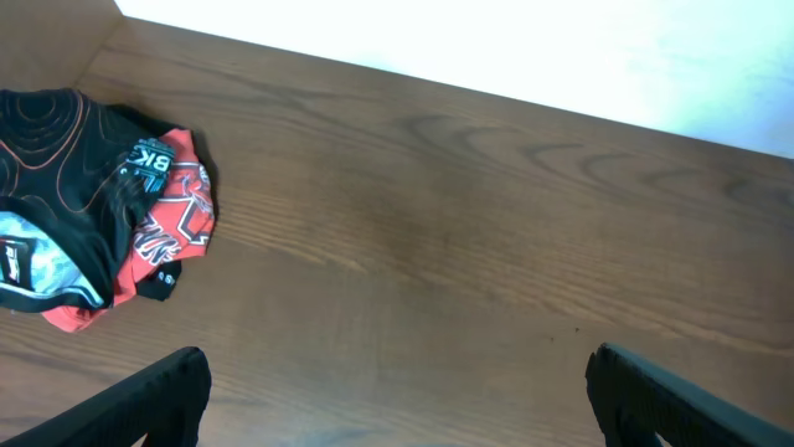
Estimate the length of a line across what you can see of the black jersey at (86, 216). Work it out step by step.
Actual size ≈ 24.2 cm
Endpoints: (86, 97), (86, 307)
Apparent size = 307 - 97 = 210 px
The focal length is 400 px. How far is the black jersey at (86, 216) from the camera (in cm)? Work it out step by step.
Depth = focal length * actual size / apparent size = 400 * 24.2 / 210 = 46.1 cm
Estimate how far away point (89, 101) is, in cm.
47.4
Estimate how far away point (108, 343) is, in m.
0.487
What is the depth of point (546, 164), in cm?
64.1
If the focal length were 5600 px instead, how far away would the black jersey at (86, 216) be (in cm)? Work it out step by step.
Depth = focal length * actual size / apparent size = 5600 * 24.2 / 210 = 645.3 cm
